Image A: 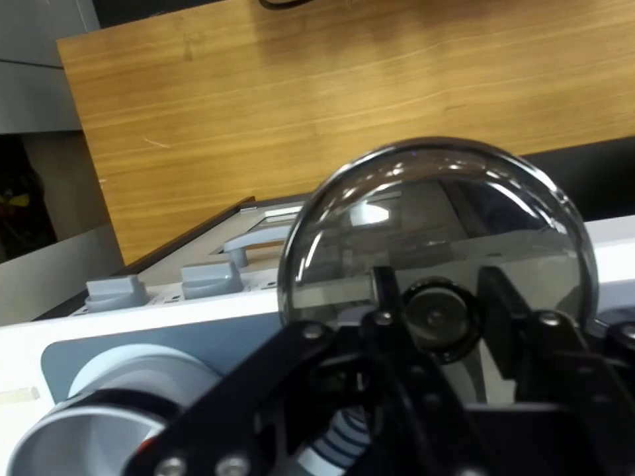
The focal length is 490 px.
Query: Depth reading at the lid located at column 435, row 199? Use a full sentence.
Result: From the lens, the lid located at column 435, row 199 is about 17.6 cm away.
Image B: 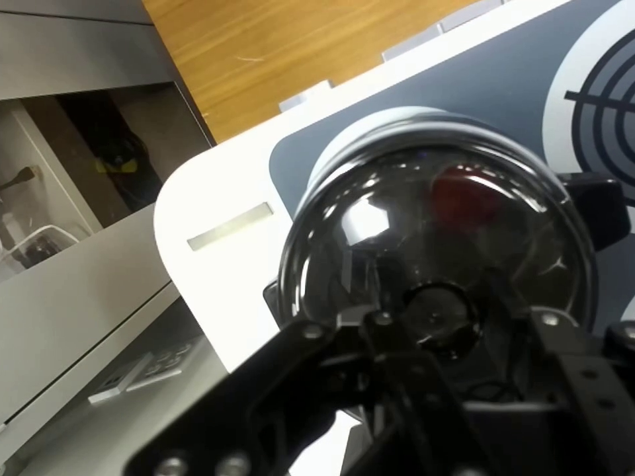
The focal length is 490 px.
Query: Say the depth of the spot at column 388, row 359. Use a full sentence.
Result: The depth of the spot at column 388, row 359 is 10.0 cm.
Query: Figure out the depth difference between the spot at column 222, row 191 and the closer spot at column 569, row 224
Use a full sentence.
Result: The camera's distance to the spot at column 222, row 191 is greater than its distance to the spot at column 569, row 224 by 11.3 cm.
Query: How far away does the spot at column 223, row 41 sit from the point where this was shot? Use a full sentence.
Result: The distance between the camera and the spot at column 223, row 41 comes out to 77.0 cm.
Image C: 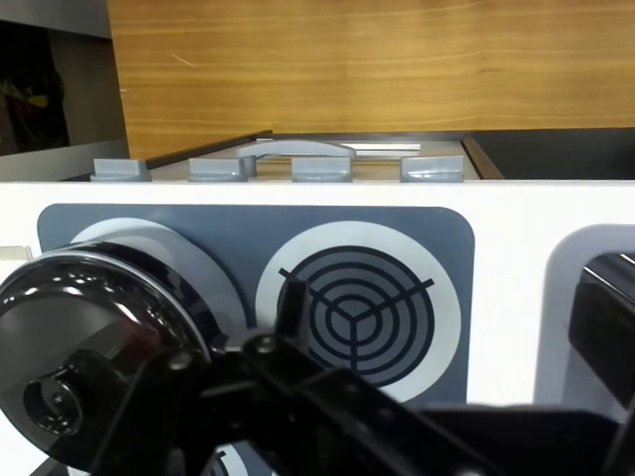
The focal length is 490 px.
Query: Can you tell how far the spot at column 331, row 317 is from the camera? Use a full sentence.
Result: The range from the camera to the spot at column 331, row 317 is 28.2 cm.
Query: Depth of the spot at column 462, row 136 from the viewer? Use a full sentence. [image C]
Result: The range from the camera to the spot at column 462, row 136 is 65.0 cm.
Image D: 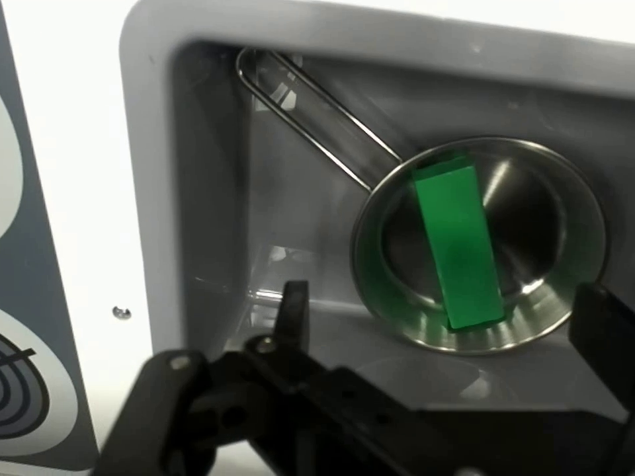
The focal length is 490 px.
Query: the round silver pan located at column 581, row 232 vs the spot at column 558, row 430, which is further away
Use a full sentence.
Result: Of the round silver pan located at column 581, row 232 and the spot at column 558, row 430, the one with the larger depth is the round silver pan located at column 581, row 232.
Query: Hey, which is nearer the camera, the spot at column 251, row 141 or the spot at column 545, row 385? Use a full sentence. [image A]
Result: Looking at the spot at column 251, row 141 and the spot at column 545, row 385, the camera sits closer to the spot at column 545, row 385.
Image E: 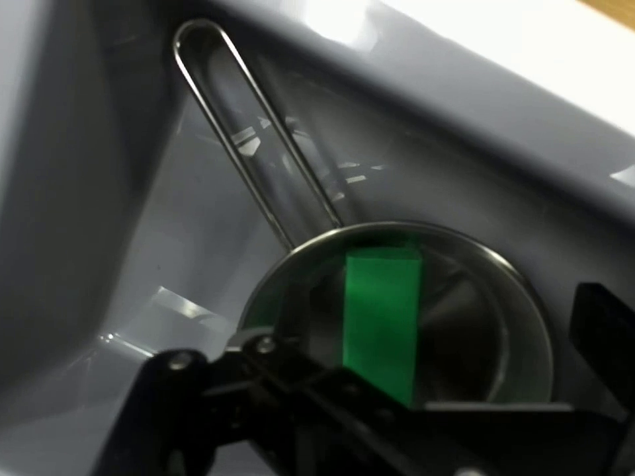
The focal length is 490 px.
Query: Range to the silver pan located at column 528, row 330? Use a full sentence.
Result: From the lens, the silver pan located at column 528, row 330 is about 17.6 cm away.
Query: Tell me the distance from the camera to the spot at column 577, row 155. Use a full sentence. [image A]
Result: The spot at column 577, row 155 lies at roughly 62.6 cm from the camera.
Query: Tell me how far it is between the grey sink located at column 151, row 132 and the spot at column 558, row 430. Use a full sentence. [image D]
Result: Between the grey sink located at column 151, row 132 and the spot at column 558, row 430, the distance is 15.0 cm.
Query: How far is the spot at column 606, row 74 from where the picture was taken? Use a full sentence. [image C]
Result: Looking through the camera, the spot at column 606, row 74 is about 65.2 cm away.
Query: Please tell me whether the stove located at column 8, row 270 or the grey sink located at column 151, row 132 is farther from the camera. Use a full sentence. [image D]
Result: Checking the stove located at column 8, row 270 against the grey sink located at column 151, row 132, the farther from the camera turns out to be the stove.
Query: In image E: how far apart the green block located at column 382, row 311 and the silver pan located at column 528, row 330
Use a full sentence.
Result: The Euclidean distance from the green block located at column 382, row 311 to the silver pan located at column 528, row 330 measures 5.5 cm.
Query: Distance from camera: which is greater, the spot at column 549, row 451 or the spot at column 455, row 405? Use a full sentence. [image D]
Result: Between the spot at column 549, row 451 and the spot at column 455, row 405, the one lying at greater depth is the spot at column 455, row 405.
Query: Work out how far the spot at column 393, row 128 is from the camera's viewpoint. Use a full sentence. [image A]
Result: The spot at column 393, row 128 appears at a camera distance of 73.3 cm.
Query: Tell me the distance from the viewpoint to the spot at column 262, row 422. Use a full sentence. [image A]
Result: The image puts the spot at column 262, row 422 at a depth of 9.4 cm.
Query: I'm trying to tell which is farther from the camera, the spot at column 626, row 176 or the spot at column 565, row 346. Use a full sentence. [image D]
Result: Of the spot at column 626, row 176 and the spot at column 565, row 346, the one with the larger depth is the spot at column 565, row 346.
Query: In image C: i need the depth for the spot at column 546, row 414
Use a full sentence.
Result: Seen from the camera, the spot at column 546, row 414 lies at a depth of 9.2 cm.
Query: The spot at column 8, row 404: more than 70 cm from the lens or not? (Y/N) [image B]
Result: N
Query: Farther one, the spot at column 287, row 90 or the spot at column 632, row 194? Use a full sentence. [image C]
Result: Between the spot at column 632, row 194 and the spot at column 287, row 90, the one that lies farther from the camera is the spot at column 287, row 90.
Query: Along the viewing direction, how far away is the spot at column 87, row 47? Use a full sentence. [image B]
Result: The spot at column 87, row 47 sits 80.7 cm from the camera.
